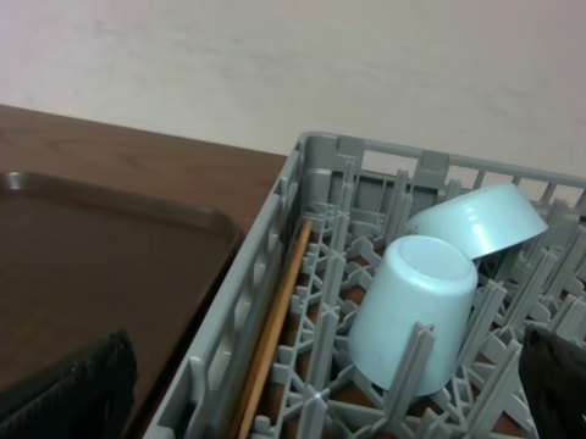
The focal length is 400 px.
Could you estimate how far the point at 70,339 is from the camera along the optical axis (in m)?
0.293

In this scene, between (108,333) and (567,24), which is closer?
(108,333)

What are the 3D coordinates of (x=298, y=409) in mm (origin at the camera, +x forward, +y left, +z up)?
(245, -4, -118)

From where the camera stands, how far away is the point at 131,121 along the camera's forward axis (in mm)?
647

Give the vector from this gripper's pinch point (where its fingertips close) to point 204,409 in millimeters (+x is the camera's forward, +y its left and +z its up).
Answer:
(87, 46, -52)

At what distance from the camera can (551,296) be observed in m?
0.358

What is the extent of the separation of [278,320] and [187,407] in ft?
0.432

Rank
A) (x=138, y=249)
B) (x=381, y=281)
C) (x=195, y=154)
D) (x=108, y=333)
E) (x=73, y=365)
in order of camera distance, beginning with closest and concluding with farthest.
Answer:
(x=73, y=365) < (x=381, y=281) < (x=108, y=333) < (x=138, y=249) < (x=195, y=154)

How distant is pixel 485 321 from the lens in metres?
0.260

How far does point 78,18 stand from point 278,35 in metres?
0.296

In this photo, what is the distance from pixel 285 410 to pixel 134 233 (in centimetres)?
24.8

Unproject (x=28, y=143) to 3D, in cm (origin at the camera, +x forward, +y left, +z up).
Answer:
(56.2, 36.1, 10.5)

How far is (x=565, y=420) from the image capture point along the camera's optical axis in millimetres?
78

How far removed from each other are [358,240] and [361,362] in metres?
0.160

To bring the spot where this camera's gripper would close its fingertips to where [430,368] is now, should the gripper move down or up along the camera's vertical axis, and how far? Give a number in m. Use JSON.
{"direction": "down", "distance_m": 0.058}

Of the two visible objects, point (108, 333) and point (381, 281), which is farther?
point (108, 333)

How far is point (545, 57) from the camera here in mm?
484

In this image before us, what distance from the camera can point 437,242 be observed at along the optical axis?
251mm

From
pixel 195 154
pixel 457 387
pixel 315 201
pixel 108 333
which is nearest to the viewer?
pixel 457 387

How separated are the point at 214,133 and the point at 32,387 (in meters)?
0.587

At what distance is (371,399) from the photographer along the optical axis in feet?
0.855

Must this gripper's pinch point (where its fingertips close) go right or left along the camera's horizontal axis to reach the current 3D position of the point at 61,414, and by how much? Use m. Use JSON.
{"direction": "left", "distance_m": 0.047}

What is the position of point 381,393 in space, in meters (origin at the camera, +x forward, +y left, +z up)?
(0.262, -0.060, -0.117)

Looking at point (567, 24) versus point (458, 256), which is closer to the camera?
point (458, 256)

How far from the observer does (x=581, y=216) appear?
1.372 feet

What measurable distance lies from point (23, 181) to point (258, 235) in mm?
348

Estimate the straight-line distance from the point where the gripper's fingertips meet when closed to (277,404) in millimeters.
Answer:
181
